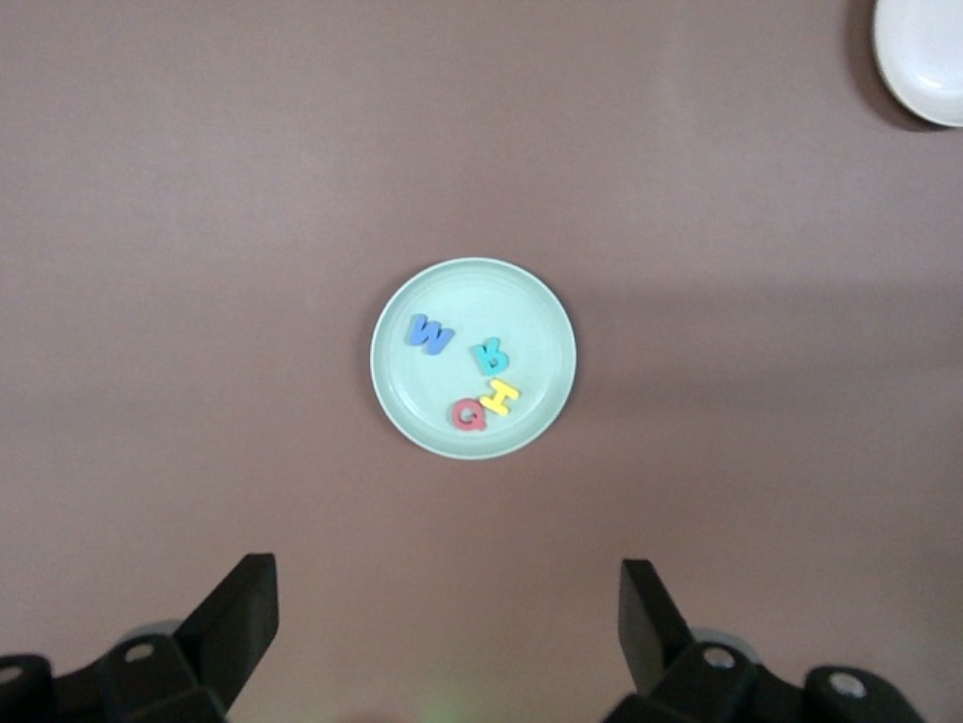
Input: I need the width of the round mint-green plate.
Output: Approximately 19.7 centimetres.
Input: Find the distance between the round mint-green plate and the camera.
Output: It's roughly 57.0 centimetres from the lens.
